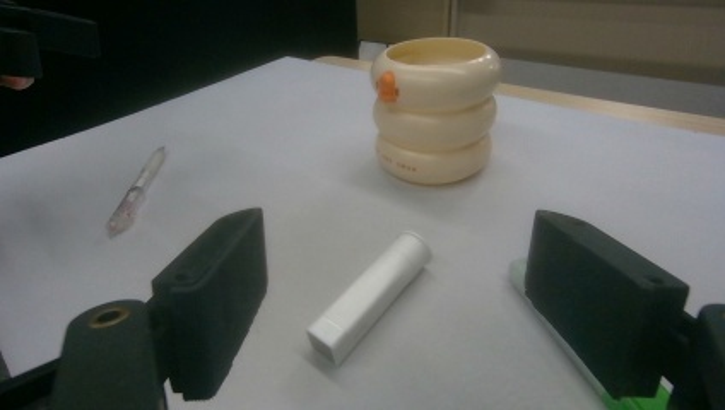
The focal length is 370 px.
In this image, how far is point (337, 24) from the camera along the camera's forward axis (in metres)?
1.254

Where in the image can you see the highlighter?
(623, 404)

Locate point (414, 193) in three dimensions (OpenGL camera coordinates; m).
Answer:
(0.044, 0.011, -0.309)

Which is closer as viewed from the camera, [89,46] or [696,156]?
[89,46]

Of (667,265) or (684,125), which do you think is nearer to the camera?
(667,265)

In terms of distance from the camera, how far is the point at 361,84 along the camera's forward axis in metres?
0.524

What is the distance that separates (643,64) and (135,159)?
1676 millimetres

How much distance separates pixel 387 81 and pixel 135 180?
25.5 centimetres

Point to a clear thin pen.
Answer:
[137,188]

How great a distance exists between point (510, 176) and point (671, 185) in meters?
0.120

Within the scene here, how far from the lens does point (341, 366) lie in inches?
7.62

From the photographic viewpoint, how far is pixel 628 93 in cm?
204.1

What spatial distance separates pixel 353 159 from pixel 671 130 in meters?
0.310

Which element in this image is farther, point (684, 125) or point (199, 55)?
point (199, 55)

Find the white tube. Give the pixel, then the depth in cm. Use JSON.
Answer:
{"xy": [370, 298], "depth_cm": 20.1}

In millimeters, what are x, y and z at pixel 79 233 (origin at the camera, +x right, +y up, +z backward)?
(-231, -22, -302)

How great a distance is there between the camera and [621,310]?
70 mm

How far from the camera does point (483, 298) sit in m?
0.220

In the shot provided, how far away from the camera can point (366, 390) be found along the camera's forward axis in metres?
0.183

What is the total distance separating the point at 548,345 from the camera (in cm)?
19.3
